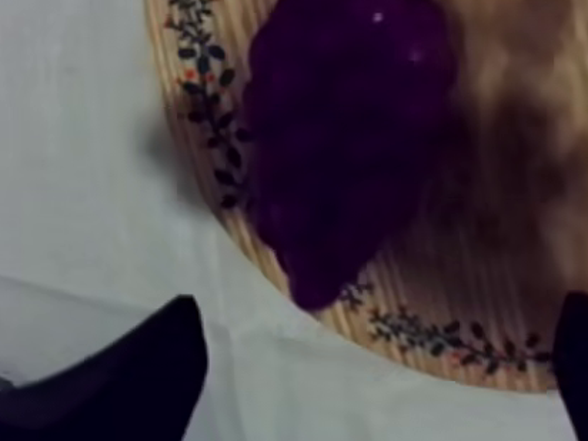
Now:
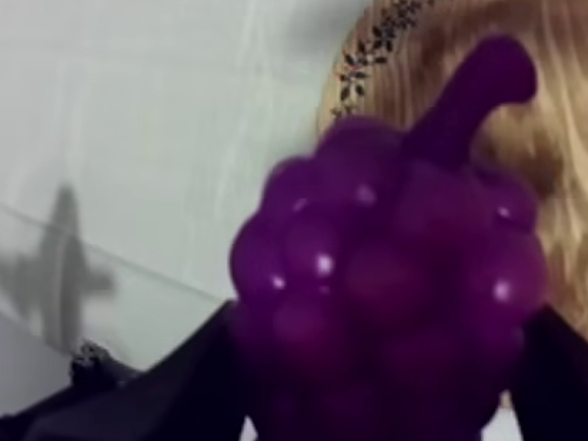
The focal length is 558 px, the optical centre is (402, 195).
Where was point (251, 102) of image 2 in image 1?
[61, 14]
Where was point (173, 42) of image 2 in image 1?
out of view
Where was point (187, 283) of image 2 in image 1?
[59, 288]
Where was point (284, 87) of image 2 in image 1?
out of view
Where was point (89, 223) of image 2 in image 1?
out of view
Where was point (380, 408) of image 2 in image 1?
moved
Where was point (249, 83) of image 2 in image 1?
out of view
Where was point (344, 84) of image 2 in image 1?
out of view
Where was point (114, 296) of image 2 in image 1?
out of view
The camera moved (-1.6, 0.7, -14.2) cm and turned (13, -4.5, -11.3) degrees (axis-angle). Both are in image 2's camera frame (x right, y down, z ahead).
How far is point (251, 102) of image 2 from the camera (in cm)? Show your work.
Same point in image 1: (61, 14)
Lens distortion: too large to triangulate
Depth by eye ≈ 37.0 cm
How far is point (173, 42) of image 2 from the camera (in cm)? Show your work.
Same point in image 1: out of view, so can't triangulate
Depth by eye ≈ 38.2 cm
